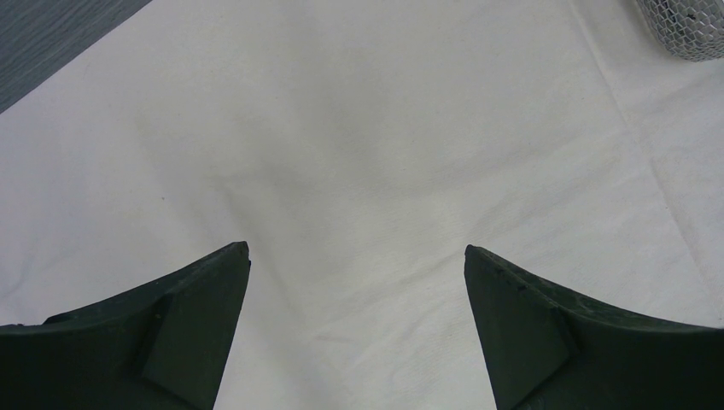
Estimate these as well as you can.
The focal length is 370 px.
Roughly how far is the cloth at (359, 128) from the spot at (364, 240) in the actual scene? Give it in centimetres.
9
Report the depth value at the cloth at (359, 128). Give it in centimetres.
29
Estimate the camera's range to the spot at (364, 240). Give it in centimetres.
30
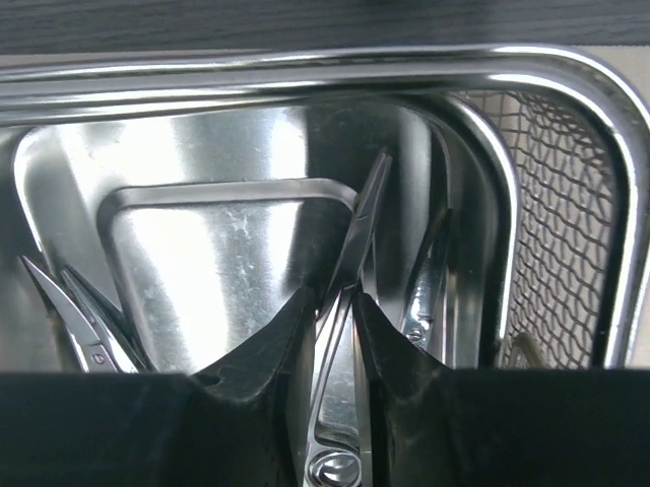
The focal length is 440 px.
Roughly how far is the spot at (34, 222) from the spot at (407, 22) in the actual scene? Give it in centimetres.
14
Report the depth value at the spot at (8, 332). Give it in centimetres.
16
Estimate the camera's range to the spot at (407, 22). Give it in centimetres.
12
